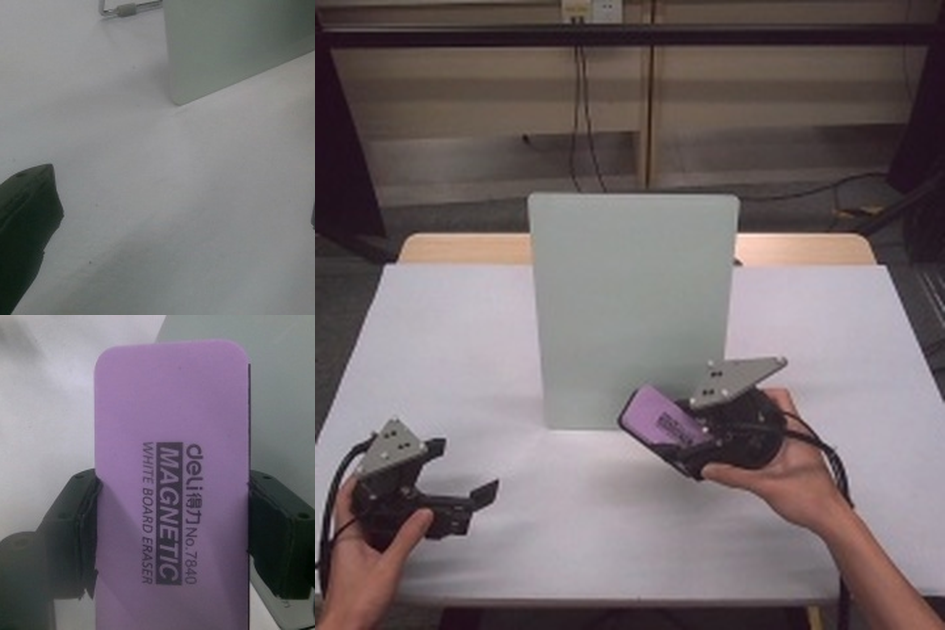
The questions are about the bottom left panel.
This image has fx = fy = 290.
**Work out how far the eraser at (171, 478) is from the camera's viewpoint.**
Approx. 3.5 in.

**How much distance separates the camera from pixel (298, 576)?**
Approx. 2.9 in.

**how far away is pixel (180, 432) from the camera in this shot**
Approx. 3.5 in.

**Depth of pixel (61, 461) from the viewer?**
Approx. 8.5 in.

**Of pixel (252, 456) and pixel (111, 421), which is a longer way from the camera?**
Pixel (252, 456).

